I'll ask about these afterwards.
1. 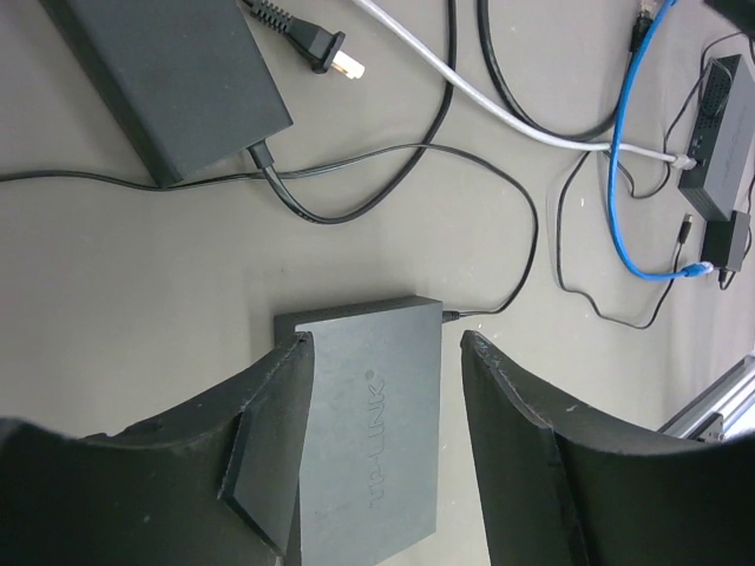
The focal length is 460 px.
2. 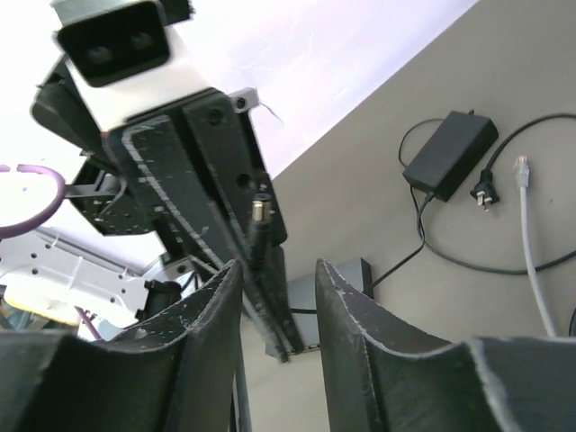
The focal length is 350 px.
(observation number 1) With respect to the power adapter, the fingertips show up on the right side of the frame.
